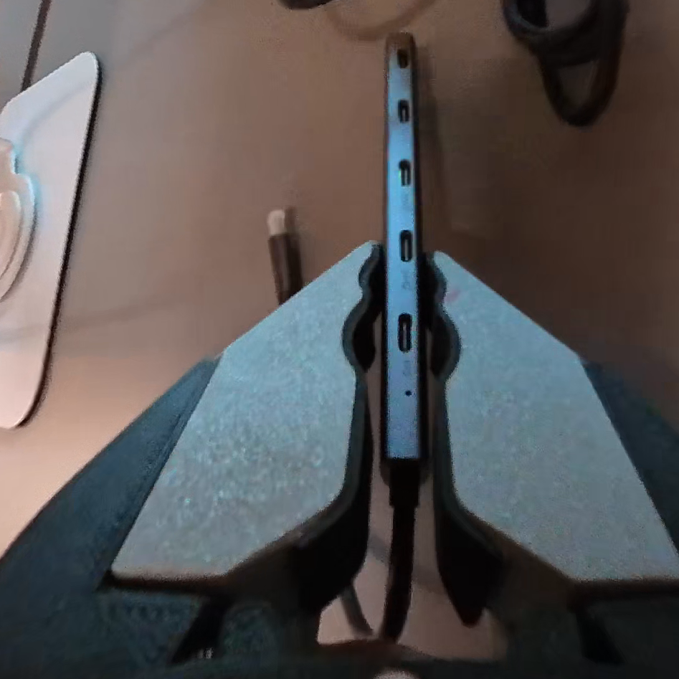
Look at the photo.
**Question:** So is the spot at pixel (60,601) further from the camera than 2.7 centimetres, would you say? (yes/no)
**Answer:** Yes

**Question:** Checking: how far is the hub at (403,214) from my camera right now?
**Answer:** 12.9 centimetres

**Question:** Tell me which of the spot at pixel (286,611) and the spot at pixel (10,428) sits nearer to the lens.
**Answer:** The spot at pixel (286,611)

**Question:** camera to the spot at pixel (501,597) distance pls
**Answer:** 7.0 centimetres

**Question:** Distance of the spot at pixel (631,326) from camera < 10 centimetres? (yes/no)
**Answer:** No

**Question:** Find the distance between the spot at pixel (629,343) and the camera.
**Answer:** 12.2 centimetres

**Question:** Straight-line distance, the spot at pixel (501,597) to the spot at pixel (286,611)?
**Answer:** 2.6 centimetres

